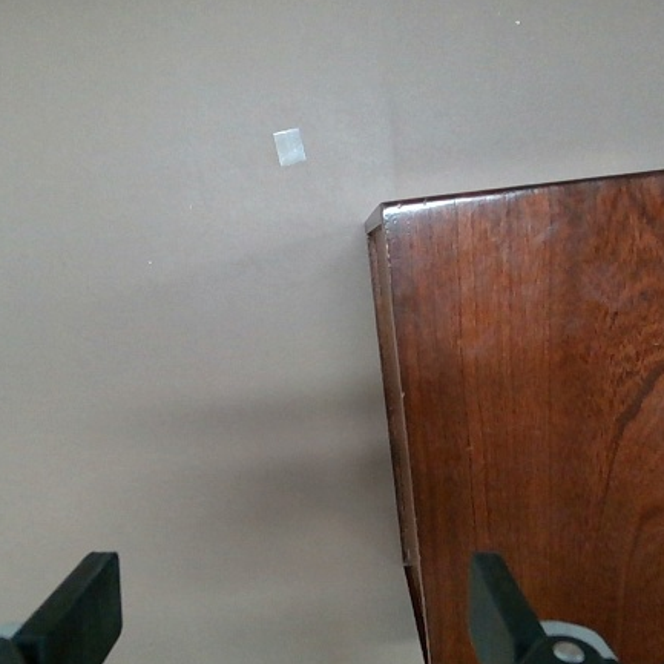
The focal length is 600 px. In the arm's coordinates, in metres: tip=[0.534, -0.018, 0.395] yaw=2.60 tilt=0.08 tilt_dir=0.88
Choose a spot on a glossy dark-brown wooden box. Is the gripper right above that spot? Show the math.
Glossy dark-brown wooden box: pixel (598, 344)
Spot straight below the gripper: (326, 339)
Offset right in the picture ≈ 0.167 m
Offset up in the picture ≈ 0.026 m
Picture right, in the arm's axes = (cos(yaw), sin(yaw)) = (cos(2.60), sin(2.60)) = (-0.857, 0.516)
Picture up, in the arm's axes = (-sin(yaw), cos(yaw)) = (-0.516, -0.857)
Move = offset right * picture right + offset up * picture up = 0.167 * (-0.857, 0.516) + 0.026 * (-0.516, -0.857) = (-0.157, 0.064) m
Target = tip + move = (0.534, -0.018) + (-0.157, 0.064) = (0.377, 0.046) m
Length of the move = sqrt((-0.157)^2 + 0.064^2) = 0.170 m
Lined up (within 0.02 m)? 0.170 >= 0.02, so no
